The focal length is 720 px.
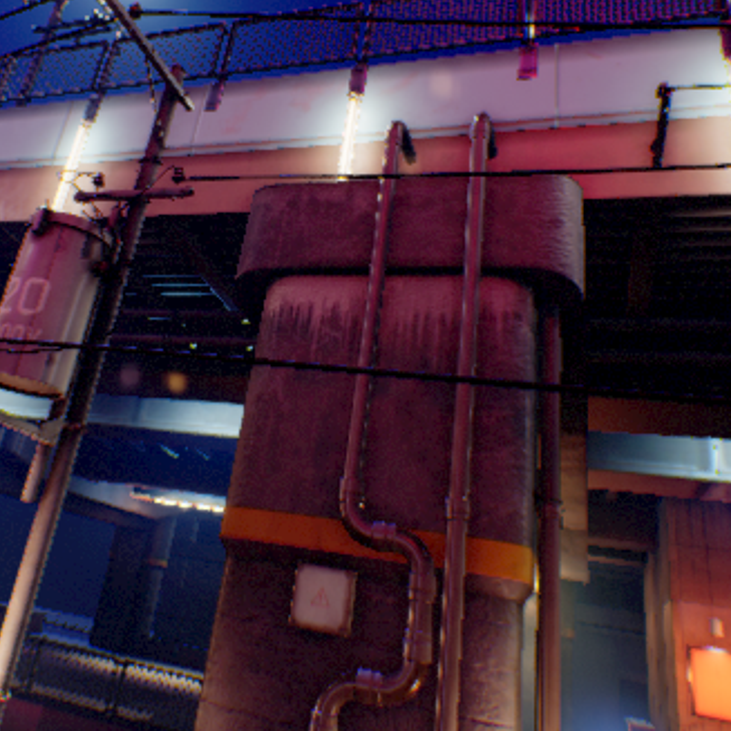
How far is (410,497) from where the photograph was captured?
771 cm

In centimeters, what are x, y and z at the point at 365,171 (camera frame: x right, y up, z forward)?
(-2, 285, 1007)

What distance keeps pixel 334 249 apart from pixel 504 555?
3900mm

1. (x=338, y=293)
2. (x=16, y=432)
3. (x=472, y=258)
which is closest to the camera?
(x=472, y=258)

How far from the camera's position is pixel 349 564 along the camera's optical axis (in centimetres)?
769

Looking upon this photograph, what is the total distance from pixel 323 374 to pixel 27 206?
6.86m

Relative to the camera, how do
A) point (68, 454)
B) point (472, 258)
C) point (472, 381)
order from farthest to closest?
1. point (472, 258)
2. point (68, 454)
3. point (472, 381)

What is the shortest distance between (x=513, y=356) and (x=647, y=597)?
2637cm

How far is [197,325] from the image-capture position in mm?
14050

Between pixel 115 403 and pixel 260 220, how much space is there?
12908mm

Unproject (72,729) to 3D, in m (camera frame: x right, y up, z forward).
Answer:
(-6.87, -8.25, 17.43)

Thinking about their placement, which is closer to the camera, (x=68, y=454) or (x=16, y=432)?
(x=68, y=454)

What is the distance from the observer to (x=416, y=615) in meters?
7.10

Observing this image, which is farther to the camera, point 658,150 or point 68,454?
point 658,150

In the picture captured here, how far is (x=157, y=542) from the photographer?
42.0 metres

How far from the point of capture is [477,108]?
9882mm

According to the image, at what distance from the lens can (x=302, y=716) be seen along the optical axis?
7.39m

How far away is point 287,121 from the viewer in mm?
10695

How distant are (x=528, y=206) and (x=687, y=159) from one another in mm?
2231

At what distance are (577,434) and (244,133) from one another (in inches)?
265

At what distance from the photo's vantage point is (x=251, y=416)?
8.50m

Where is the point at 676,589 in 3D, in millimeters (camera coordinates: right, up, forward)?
(8667, -6063, 22704)

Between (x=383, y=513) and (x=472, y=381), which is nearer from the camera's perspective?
(x=472, y=381)
